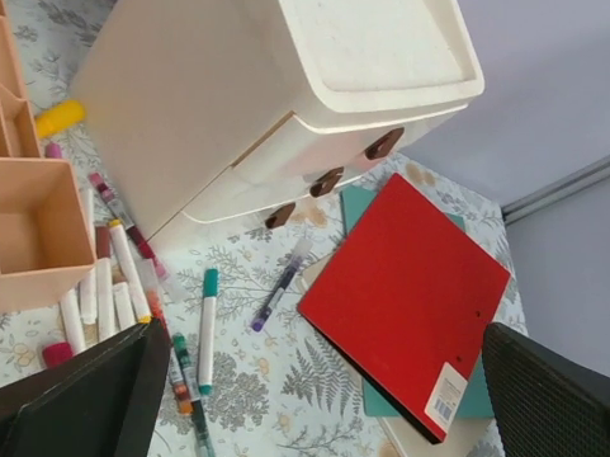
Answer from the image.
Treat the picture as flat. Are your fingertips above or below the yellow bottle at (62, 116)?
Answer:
below
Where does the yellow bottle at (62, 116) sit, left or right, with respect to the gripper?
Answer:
left
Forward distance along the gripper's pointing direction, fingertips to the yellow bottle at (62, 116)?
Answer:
~12.8 in
